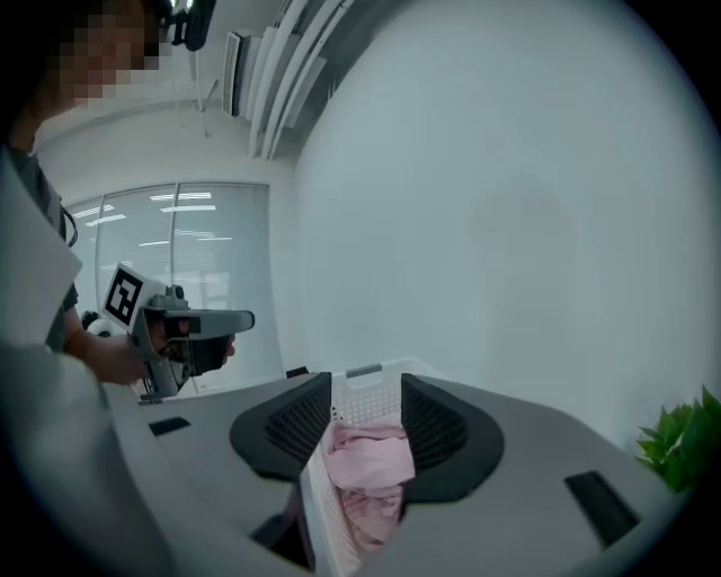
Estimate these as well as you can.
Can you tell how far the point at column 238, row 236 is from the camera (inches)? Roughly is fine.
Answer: approximately 61 in
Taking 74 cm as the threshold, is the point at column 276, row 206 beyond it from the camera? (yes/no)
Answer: yes
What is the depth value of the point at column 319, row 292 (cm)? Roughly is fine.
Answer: approximately 118 cm
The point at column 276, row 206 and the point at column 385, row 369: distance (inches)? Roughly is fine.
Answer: approximately 80 in
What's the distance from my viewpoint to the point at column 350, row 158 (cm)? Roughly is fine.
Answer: approximately 72 cm
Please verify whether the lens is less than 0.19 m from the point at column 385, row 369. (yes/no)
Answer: no
